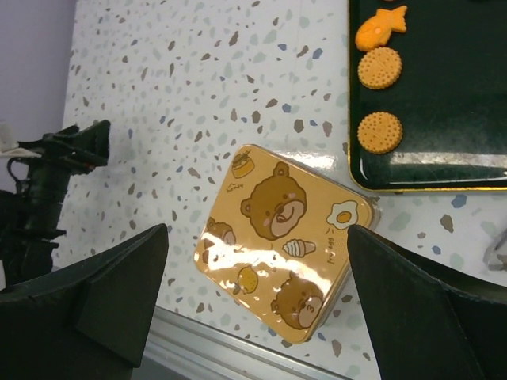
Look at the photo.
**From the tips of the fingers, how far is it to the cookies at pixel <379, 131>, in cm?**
26.2cm

